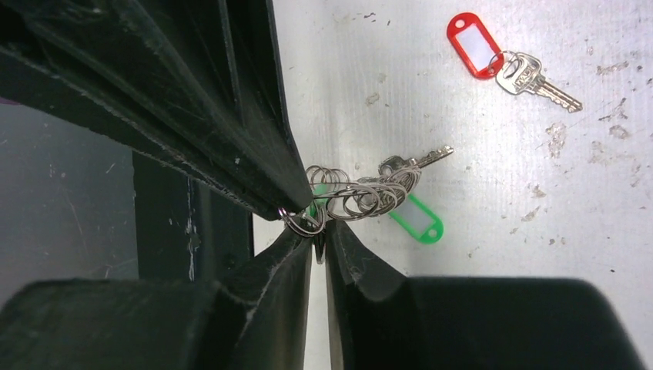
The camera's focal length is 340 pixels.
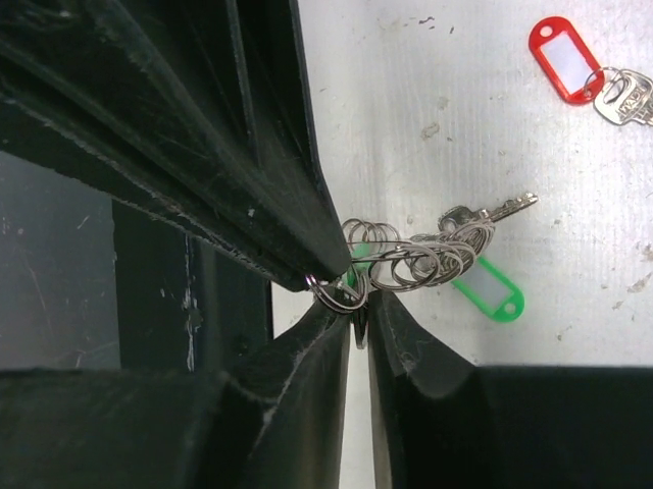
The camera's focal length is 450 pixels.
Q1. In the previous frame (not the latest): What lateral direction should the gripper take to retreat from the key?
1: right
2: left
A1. 2

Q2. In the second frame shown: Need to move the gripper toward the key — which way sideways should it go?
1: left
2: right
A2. 2

